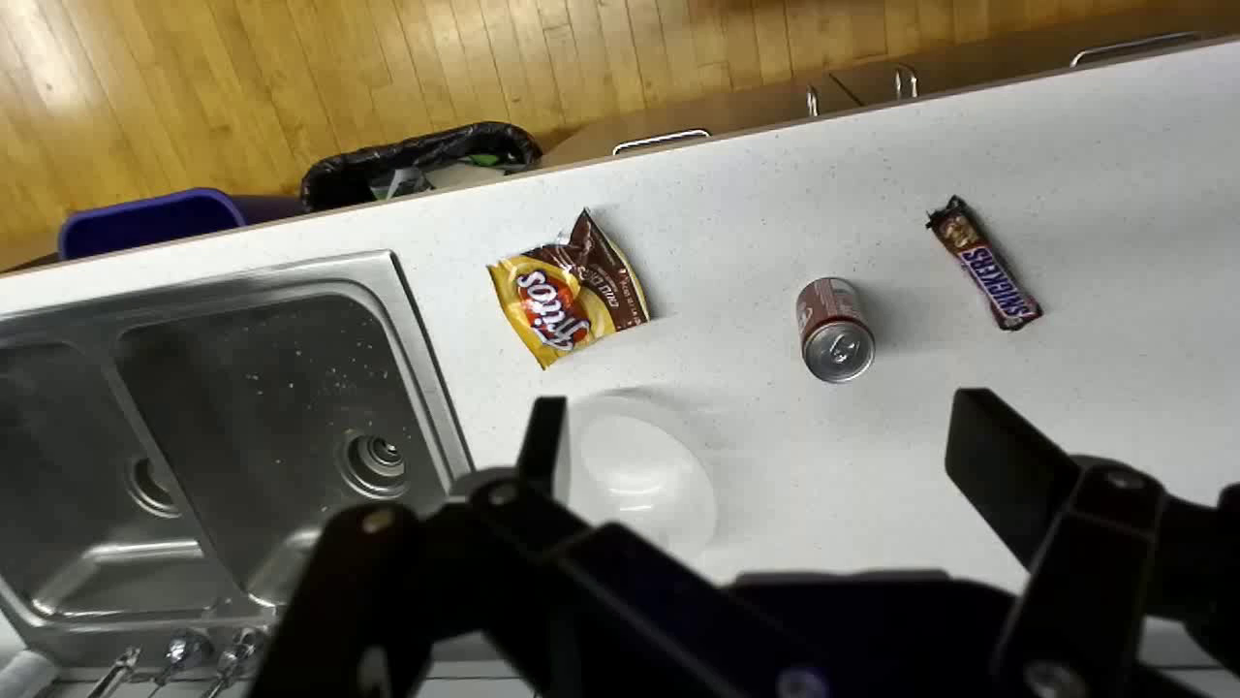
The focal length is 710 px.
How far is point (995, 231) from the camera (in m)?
0.600
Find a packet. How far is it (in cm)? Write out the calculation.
Pixel: (570, 294)
Edges: (513, 326), (626, 259)
Apparent size = sqrt((626 - 513)**2 + (326 - 259)**2) = 131 px
Physical size ~ 12.4 cm
Distance from the camera = focal length * physical size / apparent size = 710 * 12.4 / 131 = 67.2 cm
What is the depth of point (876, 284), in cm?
63.6
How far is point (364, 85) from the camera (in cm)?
153.9
